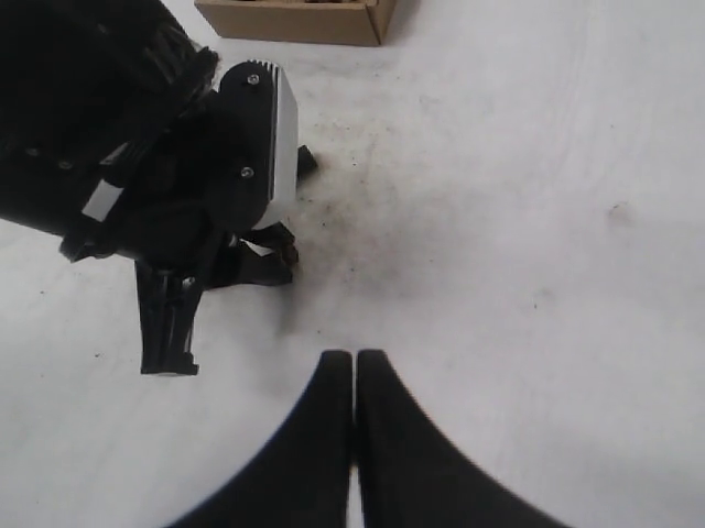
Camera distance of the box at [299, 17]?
40.8cm.
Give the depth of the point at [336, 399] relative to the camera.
9.2cm.
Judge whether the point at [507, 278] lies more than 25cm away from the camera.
Yes.
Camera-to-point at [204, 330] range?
35.7cm.
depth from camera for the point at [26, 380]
37.7cm.
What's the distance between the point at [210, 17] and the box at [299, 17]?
8.4cm.
